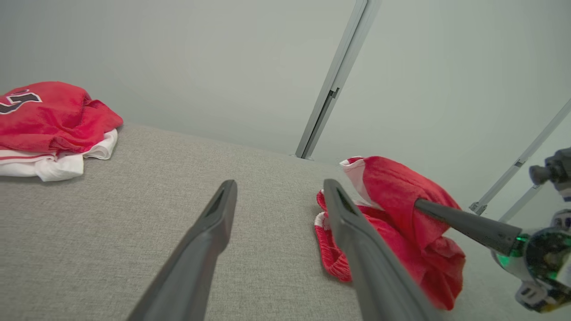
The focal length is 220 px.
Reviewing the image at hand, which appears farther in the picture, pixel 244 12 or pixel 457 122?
pixel 457 122

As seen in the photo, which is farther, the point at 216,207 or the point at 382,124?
the point at 382,124

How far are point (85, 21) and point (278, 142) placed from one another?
592 mm

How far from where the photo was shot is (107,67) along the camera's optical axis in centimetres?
55.7

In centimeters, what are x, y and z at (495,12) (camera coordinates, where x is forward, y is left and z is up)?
(65.1, -65.7, 45.0)

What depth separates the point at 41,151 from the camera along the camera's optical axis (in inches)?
8.47

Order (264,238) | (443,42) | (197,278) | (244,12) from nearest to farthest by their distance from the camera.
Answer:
(197,278)
(264,238)
(244,12)
(443,42)

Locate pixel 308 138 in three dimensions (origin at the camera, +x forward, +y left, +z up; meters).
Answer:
(0.776, -0.078, 0.061)

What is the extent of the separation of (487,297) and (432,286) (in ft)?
0.46

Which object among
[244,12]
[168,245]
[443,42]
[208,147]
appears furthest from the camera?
[443,42]

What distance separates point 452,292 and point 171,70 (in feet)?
2.33

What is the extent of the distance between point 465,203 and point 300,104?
98.7 centimetres

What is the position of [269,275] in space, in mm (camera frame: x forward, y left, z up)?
(208, 15, -112)

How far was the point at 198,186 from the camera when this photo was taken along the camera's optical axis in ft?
0.92

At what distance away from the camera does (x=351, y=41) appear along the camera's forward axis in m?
0.65

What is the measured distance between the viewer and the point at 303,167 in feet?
1.44

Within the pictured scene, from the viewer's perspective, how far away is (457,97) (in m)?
0.78

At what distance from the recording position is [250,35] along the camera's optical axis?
23.08 inches

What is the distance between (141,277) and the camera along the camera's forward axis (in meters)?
0.17

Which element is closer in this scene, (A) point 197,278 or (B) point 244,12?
(A) point 197,278

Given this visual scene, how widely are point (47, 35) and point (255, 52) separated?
50.6 centimetres

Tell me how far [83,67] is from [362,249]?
0.77 meters

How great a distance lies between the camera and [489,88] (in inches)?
30.58
